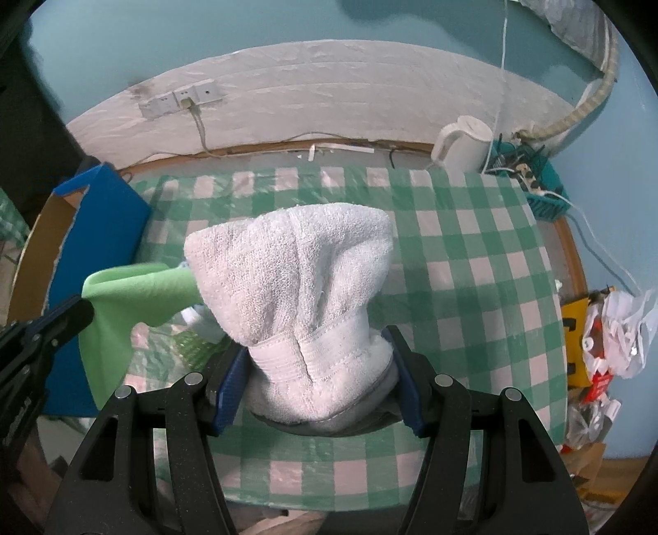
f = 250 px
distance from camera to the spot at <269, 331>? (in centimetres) 8.5 cm.
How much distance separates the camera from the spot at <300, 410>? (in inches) 3.3 in.
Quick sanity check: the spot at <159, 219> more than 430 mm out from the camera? No.
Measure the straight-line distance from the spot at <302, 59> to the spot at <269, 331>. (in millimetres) 767 mm.
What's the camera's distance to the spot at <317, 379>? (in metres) 0.084 m.
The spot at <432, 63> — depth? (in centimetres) 50.2 cm.
